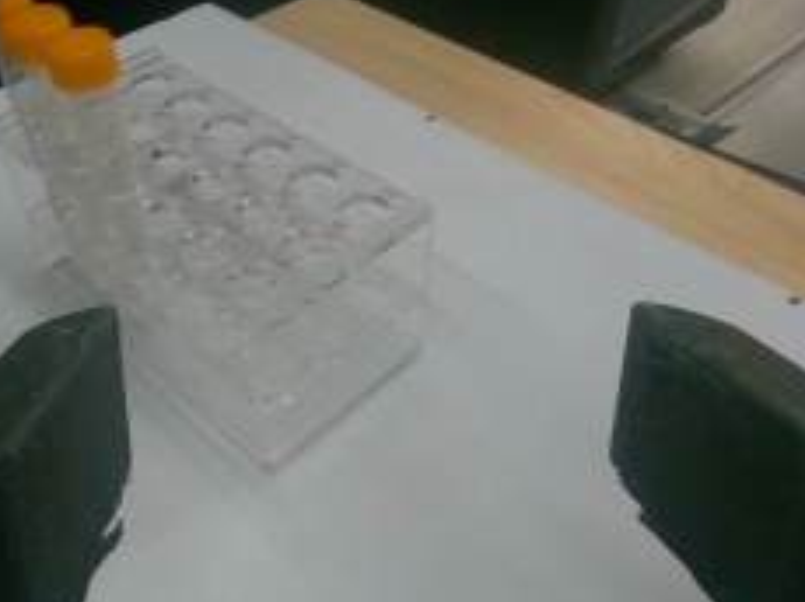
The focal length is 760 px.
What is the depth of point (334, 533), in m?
0.252
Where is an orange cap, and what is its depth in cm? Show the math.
Location: (85, 64)
Edges: (47, 59), (117, 59)
Size in the image = 117 − 47 = 70 px
True size ≈ 2.1 cm
Depth = focal length × true size / size in the image = 760 × 2.1 / 70 = 22.8 cm
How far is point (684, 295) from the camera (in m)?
0.318
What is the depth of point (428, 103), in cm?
45.8
